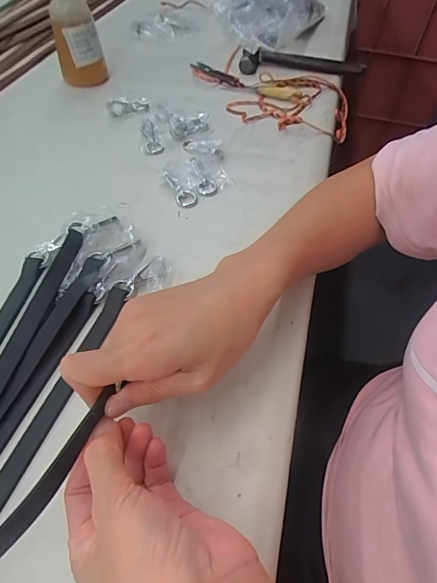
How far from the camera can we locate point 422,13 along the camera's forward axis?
1248 millimetres

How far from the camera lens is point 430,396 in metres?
0.249

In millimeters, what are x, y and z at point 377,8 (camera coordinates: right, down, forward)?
(486, -862, 1238)

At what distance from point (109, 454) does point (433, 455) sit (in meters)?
0.195

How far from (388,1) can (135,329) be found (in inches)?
57.42

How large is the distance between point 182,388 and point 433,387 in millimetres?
161

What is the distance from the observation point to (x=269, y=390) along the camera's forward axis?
303 mm

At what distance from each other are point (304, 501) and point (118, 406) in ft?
0.761

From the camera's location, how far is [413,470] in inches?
9.97

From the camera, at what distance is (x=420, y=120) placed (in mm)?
1477

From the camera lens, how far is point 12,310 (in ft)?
1.155

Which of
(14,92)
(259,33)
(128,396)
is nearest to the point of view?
(128,396)

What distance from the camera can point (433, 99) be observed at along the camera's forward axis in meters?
1.410

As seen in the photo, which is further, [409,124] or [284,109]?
[409,124]

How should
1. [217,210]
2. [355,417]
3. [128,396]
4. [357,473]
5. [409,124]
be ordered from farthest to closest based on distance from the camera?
[409,124] → [217,210] → [355,417] → [357,473] → [128,396]

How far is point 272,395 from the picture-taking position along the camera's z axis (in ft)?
0.986

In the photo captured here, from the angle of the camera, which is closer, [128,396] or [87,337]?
[128,396]

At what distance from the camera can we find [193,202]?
0.446 m

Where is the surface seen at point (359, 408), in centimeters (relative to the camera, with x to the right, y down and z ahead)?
(14.7, 12.2, 39.7)

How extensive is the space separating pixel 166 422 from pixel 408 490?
175 mm

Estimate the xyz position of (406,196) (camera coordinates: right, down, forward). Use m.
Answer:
(0.155, -0.078, 0.324)

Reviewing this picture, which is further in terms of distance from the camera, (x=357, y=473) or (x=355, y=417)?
(x=355, y=417)

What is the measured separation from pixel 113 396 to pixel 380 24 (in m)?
1.494
